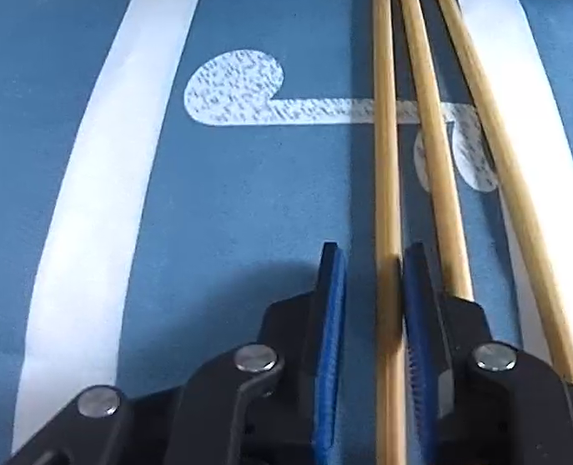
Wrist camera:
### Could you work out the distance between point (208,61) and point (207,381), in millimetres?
124 mm.

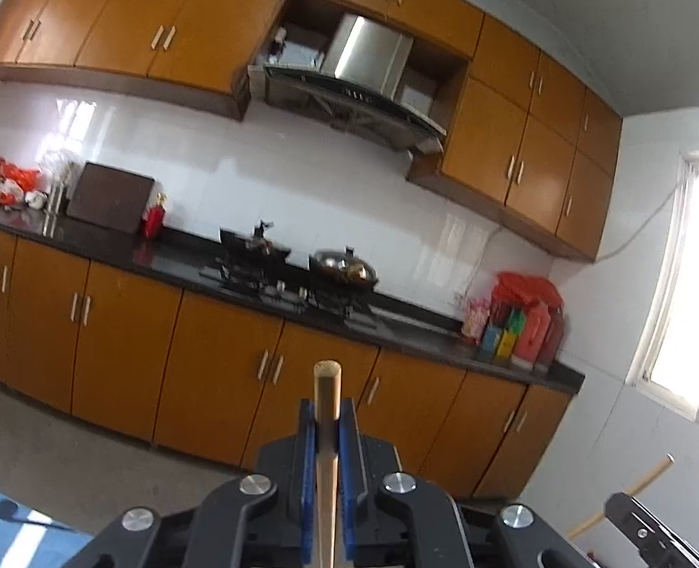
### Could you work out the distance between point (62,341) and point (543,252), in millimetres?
2623 mm.

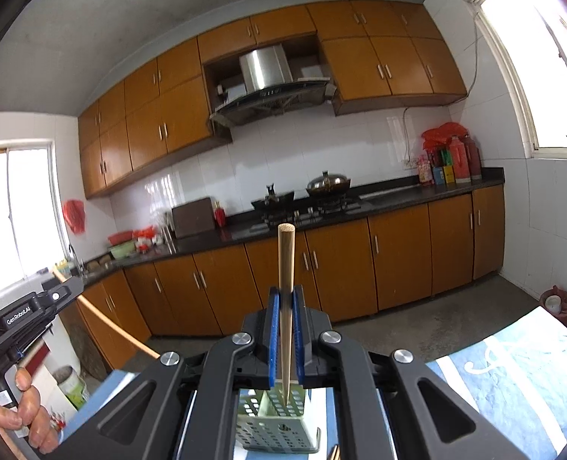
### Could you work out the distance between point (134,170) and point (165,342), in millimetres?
1521 mm.

